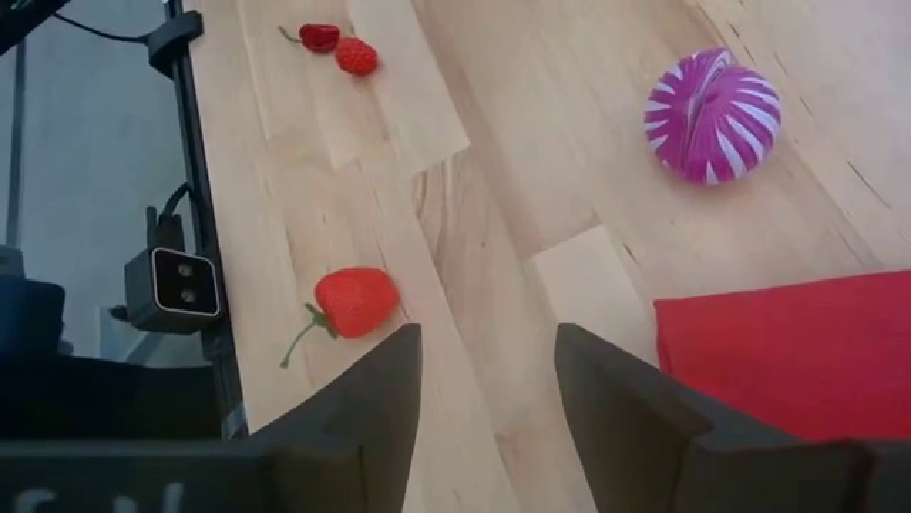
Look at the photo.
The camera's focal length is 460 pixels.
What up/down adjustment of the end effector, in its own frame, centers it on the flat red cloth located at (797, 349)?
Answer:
down: 0.038 metres
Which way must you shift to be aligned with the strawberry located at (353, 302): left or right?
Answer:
left
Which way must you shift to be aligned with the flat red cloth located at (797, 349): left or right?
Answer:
right
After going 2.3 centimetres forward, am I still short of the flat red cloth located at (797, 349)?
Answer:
yep
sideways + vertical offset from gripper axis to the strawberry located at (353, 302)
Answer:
left: 0.063 metres and down: 0.053 metres
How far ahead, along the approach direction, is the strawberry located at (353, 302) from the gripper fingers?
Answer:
about 0.129 metres
